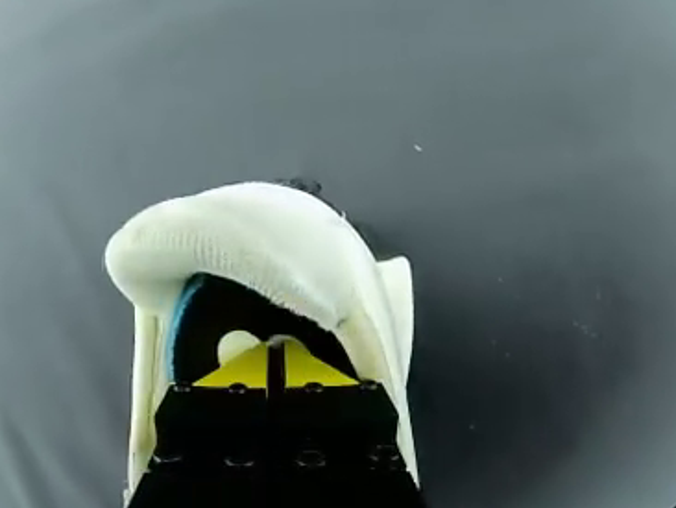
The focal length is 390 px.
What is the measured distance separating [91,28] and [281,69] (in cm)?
17.7

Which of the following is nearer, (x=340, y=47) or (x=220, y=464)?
(x=220, y=464)

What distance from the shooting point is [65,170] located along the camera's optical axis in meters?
0.202

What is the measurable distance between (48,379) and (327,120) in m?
0.225

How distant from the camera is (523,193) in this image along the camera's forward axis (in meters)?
0.175

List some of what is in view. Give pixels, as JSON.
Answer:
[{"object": "shoe", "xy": [242, 248]}]

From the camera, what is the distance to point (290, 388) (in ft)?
0.271

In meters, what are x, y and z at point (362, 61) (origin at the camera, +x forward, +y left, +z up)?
(0.193, -0.016, 0.103)

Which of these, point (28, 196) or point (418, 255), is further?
point (28, 196)

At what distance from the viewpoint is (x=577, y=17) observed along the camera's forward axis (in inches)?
7.31

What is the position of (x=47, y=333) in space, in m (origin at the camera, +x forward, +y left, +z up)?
(0.186, 0.172, -0.056)

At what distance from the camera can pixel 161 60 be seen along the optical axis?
20.7 cm

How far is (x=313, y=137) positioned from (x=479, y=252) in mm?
98

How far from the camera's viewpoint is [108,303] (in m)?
0.185

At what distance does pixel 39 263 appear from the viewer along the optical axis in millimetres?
194

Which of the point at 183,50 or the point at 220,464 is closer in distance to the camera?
the point at 220,464

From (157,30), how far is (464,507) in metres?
0.336

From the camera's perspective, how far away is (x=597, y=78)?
0.587 feet
